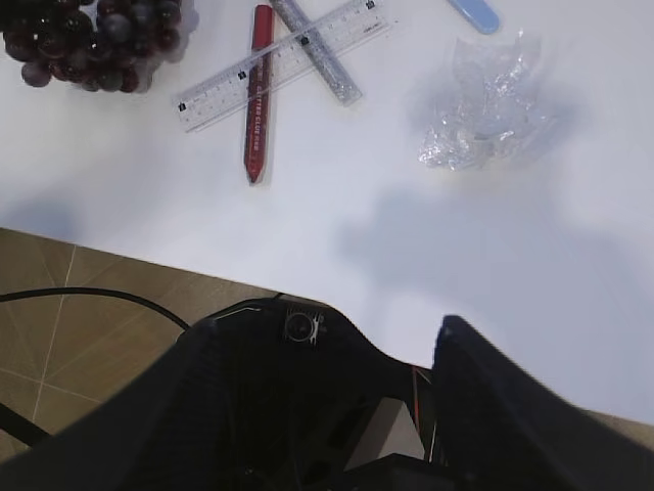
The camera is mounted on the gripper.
further back: the spot at pixel 620,175 or the spot at pixel 270,248:
spot at pixel 270,248
further back: the spot at pixel 466,310 or the spot at pixel 86,220:
spot at pixel 86,220
further back: the spot at pixel 339,115 or the spot at pixel 51,170:
spot at pixel 51,170
real distance the spot at pixel 491,457 to the spot at pixel 51,170 (m):
0.412
the spot at pixel 491,457 z distance from camera (m):
0.085
measured distance the spot at pixel 270,248 to the spot at pixel 339,115 (m):
0.104
